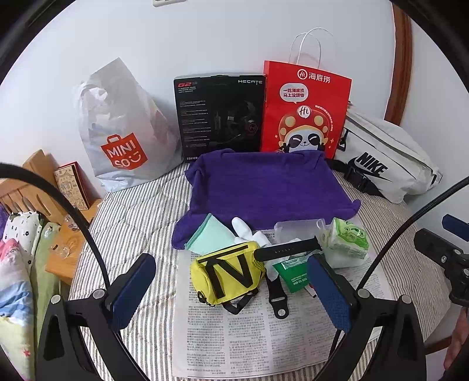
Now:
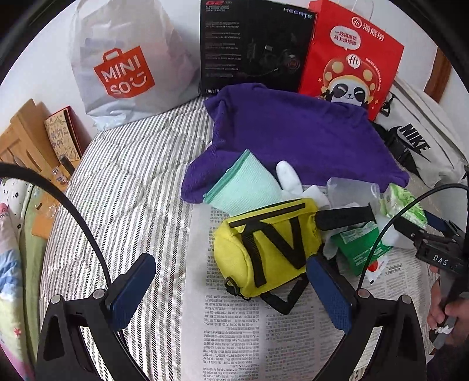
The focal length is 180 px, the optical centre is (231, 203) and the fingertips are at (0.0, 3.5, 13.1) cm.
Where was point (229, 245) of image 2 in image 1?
[197, 273]
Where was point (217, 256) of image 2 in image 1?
[192, 280]
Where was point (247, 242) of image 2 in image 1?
[209, 271]
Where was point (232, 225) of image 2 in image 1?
[199, 261]
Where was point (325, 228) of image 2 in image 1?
[262, 260]
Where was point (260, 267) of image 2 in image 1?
[218, 286]
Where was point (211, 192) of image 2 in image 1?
[189, 242]
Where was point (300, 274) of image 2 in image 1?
[248, 291]
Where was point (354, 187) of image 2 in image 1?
[302, 225]
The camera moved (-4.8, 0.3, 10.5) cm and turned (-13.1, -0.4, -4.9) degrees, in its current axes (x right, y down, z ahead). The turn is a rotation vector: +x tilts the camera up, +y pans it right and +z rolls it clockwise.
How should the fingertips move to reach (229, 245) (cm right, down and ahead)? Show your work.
In image 1: (197, 273)
Lens distortion: too large to triangulate
Estimated depth ≈ 13.8 cm
Right of the camera = (x - centre x) × depth / focal length = (229 - 231) × 13.8 / 180 = -0.2 cm
Down from the camera = (y - centre y) × depth / focal length = (245 - 203) × 13.8 / 180 = 3.2 cm
Offset = (right, down, depth) - fingertips = (-0.2, 3.2, 13.8) - (0.0, 3.5, 13.1) = (-0.2, -0.3, 0.7) cm
Is that point where the fingertips would close? maybe
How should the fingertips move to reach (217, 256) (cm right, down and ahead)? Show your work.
In image 1: (192, 280)
Lens distortion: too large to triangulate
Estimated depth ≈ 14.7 cm
Right of the camera ≈ -1.2 cm
Down from the camera ≈ 4.5 cm
Offset = (right, down, depth) - fingertips = (-1.2, 4.5, 14.7) - (0.0, 3.5, 13.1) = (-1.2, 1.0, 1.6) cm
Is that point where the fingertips would close? maybe
